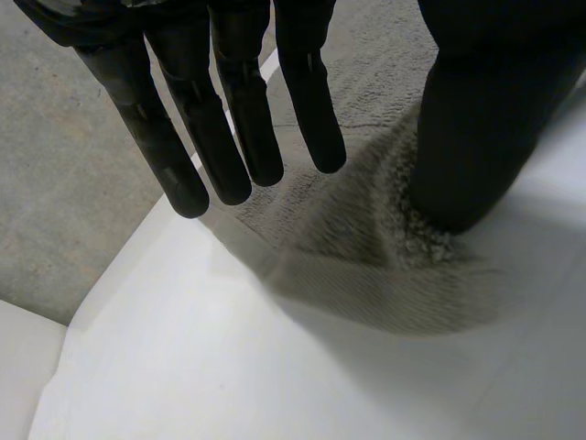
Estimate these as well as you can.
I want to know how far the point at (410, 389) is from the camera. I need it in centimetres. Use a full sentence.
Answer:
The point at (410, 389) has a depth from the camera of 10.6 centimetres.
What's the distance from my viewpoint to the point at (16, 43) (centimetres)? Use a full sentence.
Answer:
Along the camera's viewing axis, the point at (16, 43) is 45.0 centimetres out.
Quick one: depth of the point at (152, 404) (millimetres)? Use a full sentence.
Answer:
The point at (152, 404) sits 209 millimetres from the camera.
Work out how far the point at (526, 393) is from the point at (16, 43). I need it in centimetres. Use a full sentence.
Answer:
The distance separating the point at (526, 393) and the point at (16, 43) is roughly 60.6 centimetres.
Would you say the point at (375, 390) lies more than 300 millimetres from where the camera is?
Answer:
No
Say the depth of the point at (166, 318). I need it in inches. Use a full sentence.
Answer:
The point at (166, 318) has a depth from the camera of 10.6 inches.
